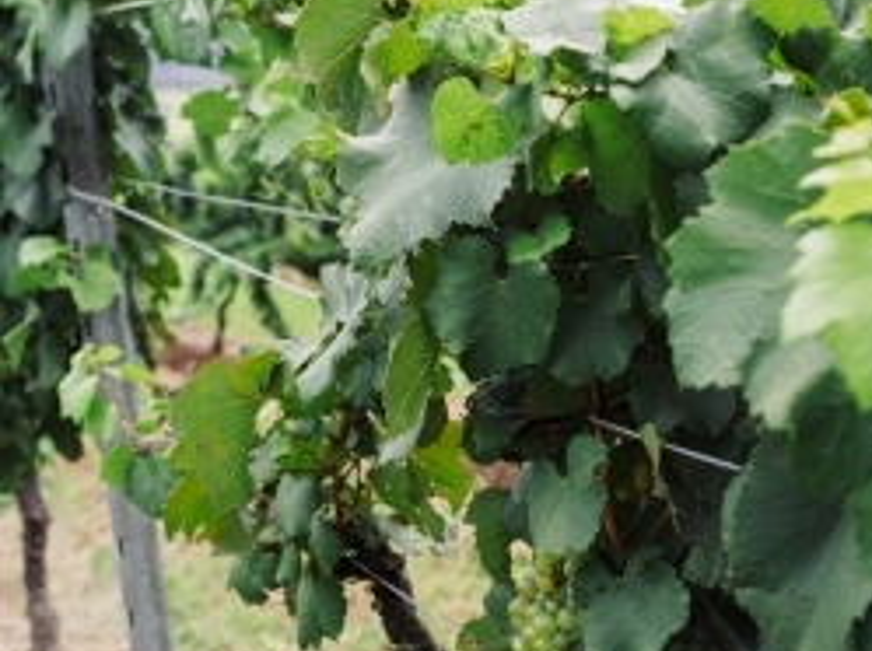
Operator: From where this photo was taken, how far away is pixel <786, 568>? Tell me briefly.
Robot: From the viewpoint of this photo, pixel <786, 568> is 4.3 feet away.
Operator: From where this photo was taken, how far away is the vine leaf seen at <740, 271>? Tell me briefly.
Robot: From the viewpoint of this photo, the vine leaf seen at <740, 271> is 4.2 feet away.
Operator: From where this photo was taken, how far away is pixel <499, 33>? Tell me briefly.
Robot: From the viewpoint of this photo, pixel <499, 33> is 4.9 feet away.
Operator: From where this photo was taken, how far away is pixel <565, 334>? Tell me briefly.
Robot: From the viewpoint of this photo, pixel <565, 334> is 5.1 feet away.
Operator: From where this photo was taken, how far away is pixel <583, 575>? Tell me briefly.
Robot: From the viewpoint of this photo, pixel <583, 575> is 5.3 feet away.
Operator: In three-dimensional space, how far apart are the vine leaf seen at <740, 271> and pixel <583, 575>? Tell me briefly.
Robot: Measured point to point, the vine leaf seen at <740, 271> and pixel <583, 575> are 1.2 feet apart.
